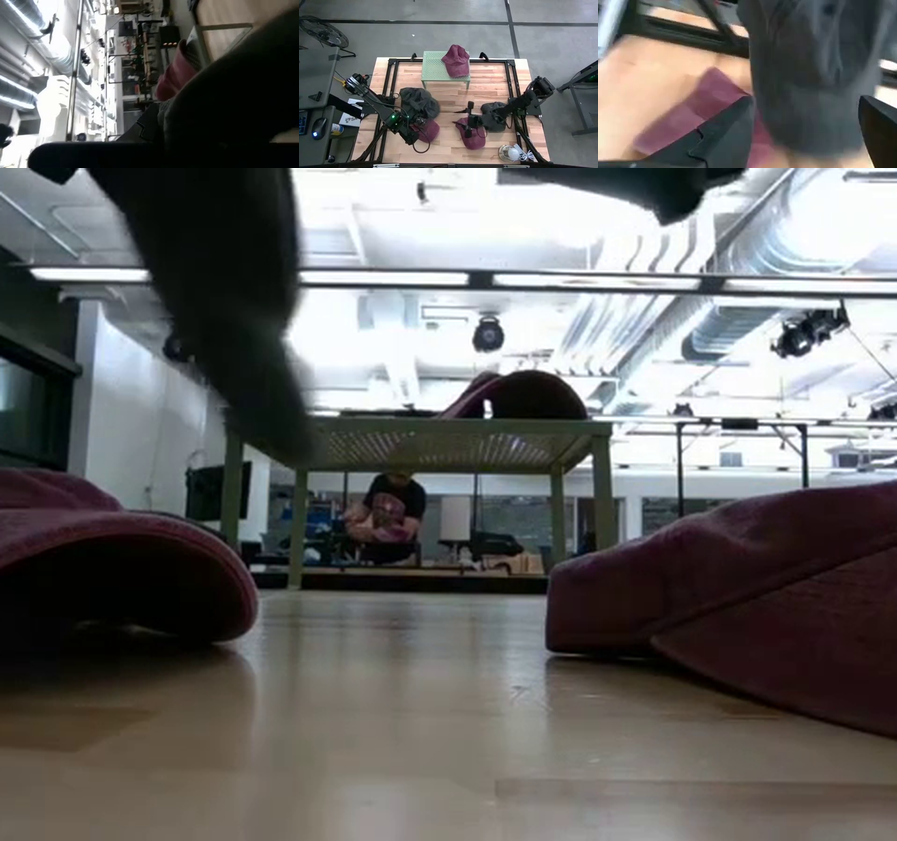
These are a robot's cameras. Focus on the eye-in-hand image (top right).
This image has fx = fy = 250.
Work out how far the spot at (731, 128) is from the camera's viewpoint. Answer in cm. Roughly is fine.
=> The depth is 8cm.
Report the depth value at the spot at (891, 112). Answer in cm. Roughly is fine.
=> 8cm, roughly.
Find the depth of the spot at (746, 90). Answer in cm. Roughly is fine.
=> I'd estimate 49cm.
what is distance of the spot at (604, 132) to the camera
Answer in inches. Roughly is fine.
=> About 14in.
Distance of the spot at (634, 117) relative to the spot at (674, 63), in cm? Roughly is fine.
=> The distance is about 16cm.
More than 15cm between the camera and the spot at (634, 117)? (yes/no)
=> Yes.
